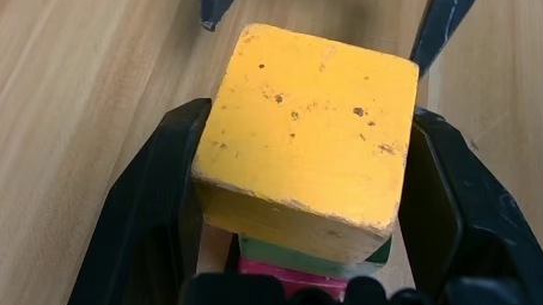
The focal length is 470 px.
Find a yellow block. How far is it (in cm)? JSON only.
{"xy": [300, 158], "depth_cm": 9.2}
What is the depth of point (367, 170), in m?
0.090
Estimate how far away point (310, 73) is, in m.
0.101
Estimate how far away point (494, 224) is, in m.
0.078
